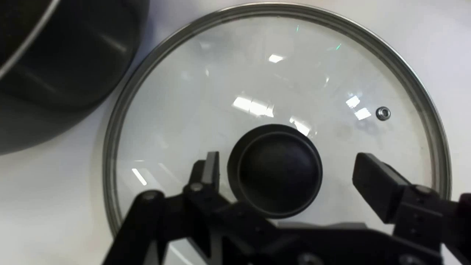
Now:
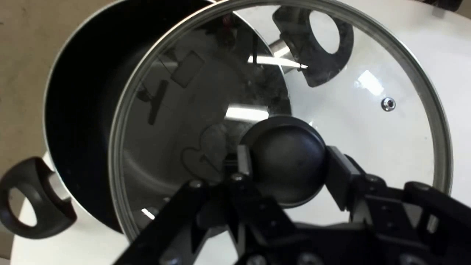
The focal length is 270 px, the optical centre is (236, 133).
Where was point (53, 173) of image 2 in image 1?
out of view
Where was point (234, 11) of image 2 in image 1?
out of view
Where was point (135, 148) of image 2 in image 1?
out of view
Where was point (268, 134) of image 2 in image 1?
moved
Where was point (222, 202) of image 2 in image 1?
on the gripper
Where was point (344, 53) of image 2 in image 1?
out of view
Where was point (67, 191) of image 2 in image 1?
out of view
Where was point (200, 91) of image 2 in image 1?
out of view
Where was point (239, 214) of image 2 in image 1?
on the gripper
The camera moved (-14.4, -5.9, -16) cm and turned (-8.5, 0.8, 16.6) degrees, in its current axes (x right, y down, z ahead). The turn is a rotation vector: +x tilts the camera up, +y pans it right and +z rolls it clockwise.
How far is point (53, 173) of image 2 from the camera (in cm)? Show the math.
Same point in image 1: out of view, so can't triangulate
Depth by eye ≈ 28.0 cm
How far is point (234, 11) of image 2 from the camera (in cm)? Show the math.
Same point in image 1: out of view, so can't triangulate
Depth by eye ≈ 22.6 cm
